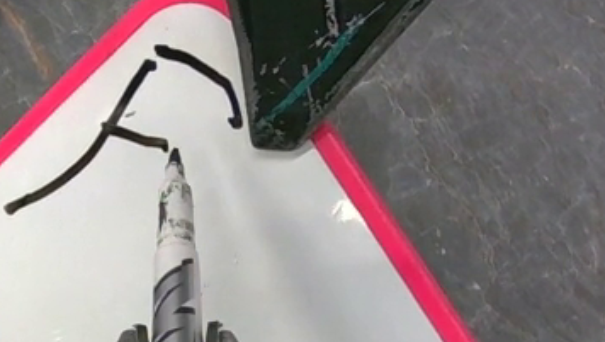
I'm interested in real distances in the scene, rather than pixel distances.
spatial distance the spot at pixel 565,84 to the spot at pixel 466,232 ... 0.121 m.
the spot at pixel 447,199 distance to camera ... 0.437 m.
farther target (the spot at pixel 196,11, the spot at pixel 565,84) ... The spot at pixel 565,84.
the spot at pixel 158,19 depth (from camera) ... 0.207 m.
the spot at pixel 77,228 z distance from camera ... 0.218 m.
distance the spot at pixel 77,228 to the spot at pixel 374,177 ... 0.237 m.
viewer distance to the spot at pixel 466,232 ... 0.433 m.
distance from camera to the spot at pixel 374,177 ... 0.429 m.
